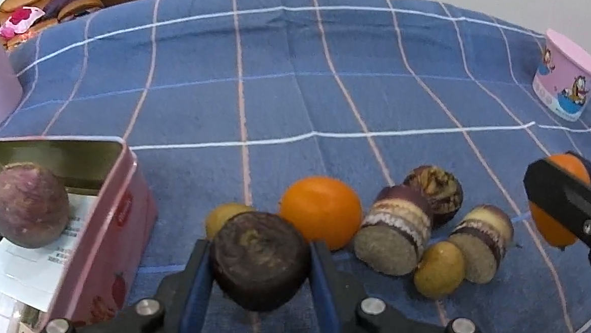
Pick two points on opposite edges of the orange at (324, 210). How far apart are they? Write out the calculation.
Actual span ≈ 3.7 cm
Edges: (293, 184), (354, 234)
Apparent span = √((354 - 293)² + (234 - 184)²) = 79 px
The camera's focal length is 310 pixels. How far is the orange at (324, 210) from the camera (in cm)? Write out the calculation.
Depth = focal length × actual span / apparent span = 310 × 3.7 / 79 = 14.5 cm
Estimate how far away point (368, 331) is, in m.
0.07
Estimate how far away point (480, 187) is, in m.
0.17
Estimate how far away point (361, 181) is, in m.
0.18
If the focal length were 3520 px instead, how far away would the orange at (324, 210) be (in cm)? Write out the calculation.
Depth = focal length × actual span / apparent span = 3520 × 3.7 / 79 = 164.9 cm
